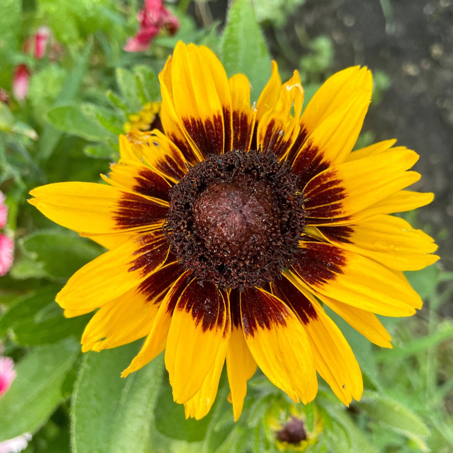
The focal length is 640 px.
- the flower disc florets at (237, 218) / the green leaf at (65, 97) distance: 3.7 in
- the brown cone center at (235, 215) camera distance: 5.5 in
- dist point (240, 385) to the brown cone center at (235, 215): 1.6 in
- the yellow petal at (96, 207) camera depth: 5.7 in
- straight-line distance the rudbeckia flower at (245, 235) to the yellow petal at (96, 207): 1.3 in
- measured distance point (219, 298) to point (73, 302): 1.3 in
